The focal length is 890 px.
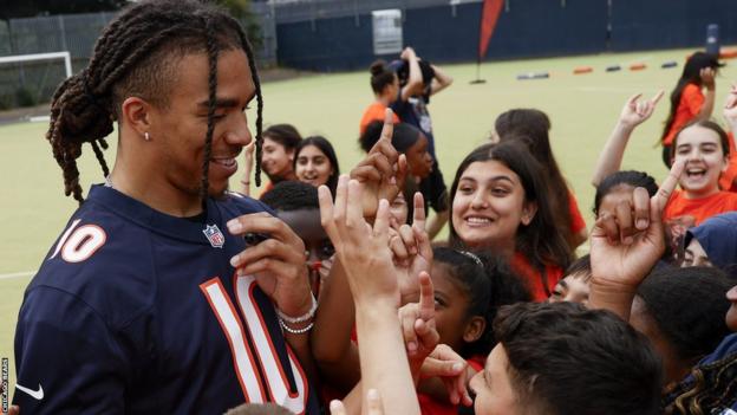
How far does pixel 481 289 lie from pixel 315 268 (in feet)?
2.15

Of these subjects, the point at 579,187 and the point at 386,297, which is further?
the point at 579,187

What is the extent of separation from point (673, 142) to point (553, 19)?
84.8 feet

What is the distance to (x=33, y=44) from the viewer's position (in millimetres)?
29844

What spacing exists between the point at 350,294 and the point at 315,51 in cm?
3384

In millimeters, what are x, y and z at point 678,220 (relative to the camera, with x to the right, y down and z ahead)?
(1674, 70, 4785)

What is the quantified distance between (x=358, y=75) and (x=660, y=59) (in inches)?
419

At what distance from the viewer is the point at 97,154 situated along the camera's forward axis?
2312mm

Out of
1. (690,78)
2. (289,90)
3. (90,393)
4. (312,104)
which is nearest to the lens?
(90,393)

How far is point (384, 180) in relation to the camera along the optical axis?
8.11ft

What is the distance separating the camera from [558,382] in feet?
6.64

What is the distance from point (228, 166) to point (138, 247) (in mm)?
294

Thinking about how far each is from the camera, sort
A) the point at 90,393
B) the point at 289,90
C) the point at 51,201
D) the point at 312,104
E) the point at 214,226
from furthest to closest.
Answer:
1. the point at 289,90
2. the point at 312,104
3. the point at 51,201
4. the point at 214,226
5. the point at 90,393

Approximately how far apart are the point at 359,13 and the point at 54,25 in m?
11.8

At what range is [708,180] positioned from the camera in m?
5.20

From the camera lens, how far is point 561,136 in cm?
1362

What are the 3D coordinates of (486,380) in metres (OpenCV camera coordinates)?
(0.29, 0.43, 2.20)

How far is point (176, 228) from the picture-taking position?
6.68 feet

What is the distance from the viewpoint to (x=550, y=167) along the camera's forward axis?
5.53 metres

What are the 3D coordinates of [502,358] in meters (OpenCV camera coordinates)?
(0.33, 0.37, 2.17)

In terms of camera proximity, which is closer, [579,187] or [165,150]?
[165,150]

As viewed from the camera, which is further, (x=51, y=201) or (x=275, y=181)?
(x=51, y=201)

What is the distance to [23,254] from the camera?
27.4 feet
